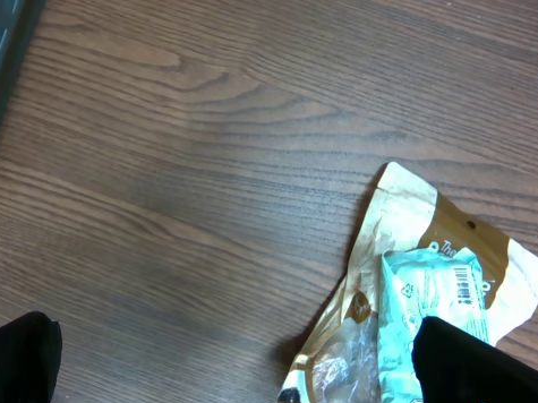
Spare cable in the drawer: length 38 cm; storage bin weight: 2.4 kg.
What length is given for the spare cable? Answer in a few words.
38 cm

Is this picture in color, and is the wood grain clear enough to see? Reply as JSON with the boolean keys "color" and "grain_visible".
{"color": true, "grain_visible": true}

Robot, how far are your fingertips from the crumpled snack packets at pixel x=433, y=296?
About 19.6 cm

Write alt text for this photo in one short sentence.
Crumpled wrappers lie on a wooden surface, with dark gripper tips at the bottom edge.

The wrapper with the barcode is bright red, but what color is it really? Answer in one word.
Turquoise

